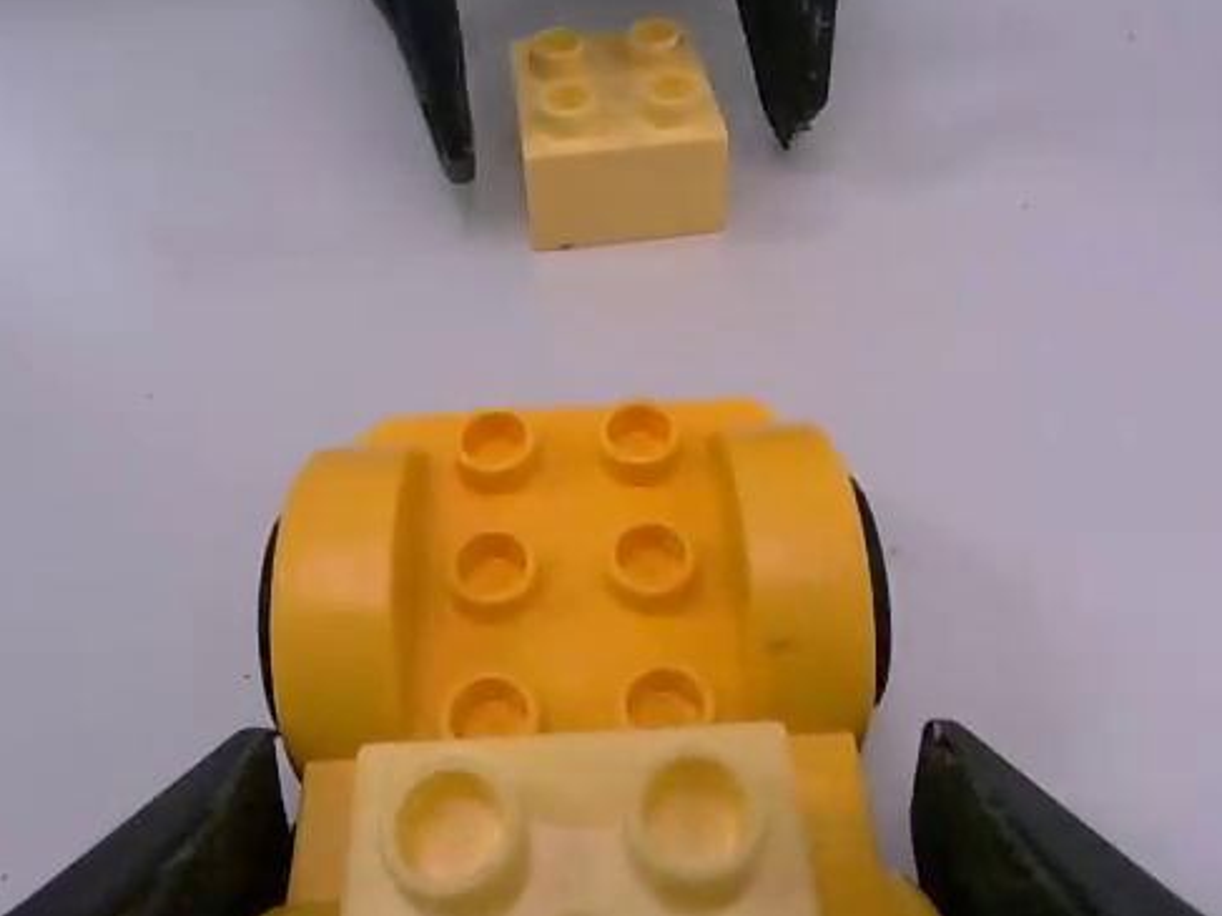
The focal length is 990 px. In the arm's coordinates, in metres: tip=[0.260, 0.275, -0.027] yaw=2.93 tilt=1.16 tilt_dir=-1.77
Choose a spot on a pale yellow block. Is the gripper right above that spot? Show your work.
Pale yellow block: pixel (580, 887)
Where the gripper would land: (604, 784)
Error right in the image: about -0.001 m
Error up in the image: about -0.016 m
Image right, in the arm's axes = (cos(yaw), sin(yaw)) = (cos(2.93), sin(2.93)) = (-0.978, 0.210)
Image up, in the arm's axes = (-sin(yaw), cos(yaw)) = (-0.210, -0.978)
Move = error right * image right + error up * image up = -0.001 * (-0.978, 0.210) + (-0.016) * (-0.210, -0.978) = (0.004, 0.015) m
Target = tip + move = (0.260, 0.275) + (0.004, 0.015) = (0.264, 0.290) m
Distance to move = sqrt(0.004^2 + 0.015^2) = 0.016 m
Lined up (within 0.02 m)? 0.016 < 0.02, so yes
